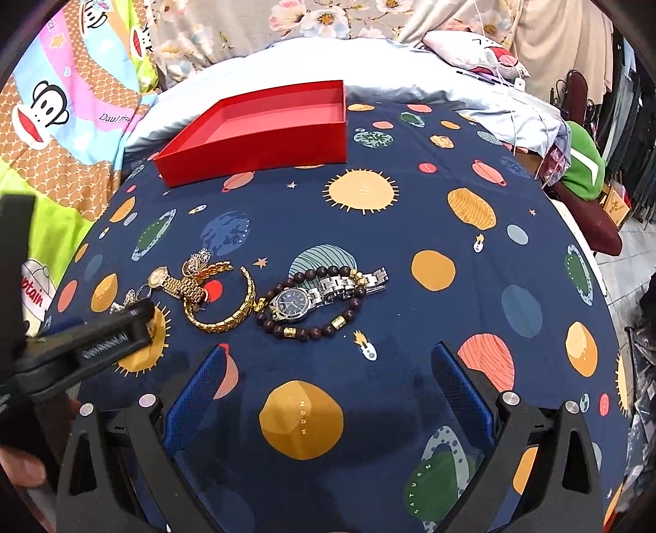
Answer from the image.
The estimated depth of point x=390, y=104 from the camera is 38 cm.
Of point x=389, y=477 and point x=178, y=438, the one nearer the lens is point x=178, y=438.
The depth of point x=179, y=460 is 11 cm.
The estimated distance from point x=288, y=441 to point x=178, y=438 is 7 cm.
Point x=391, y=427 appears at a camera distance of 12 cm.
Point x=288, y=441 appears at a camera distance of 12 cm.
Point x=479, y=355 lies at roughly 14 cm from the camera.
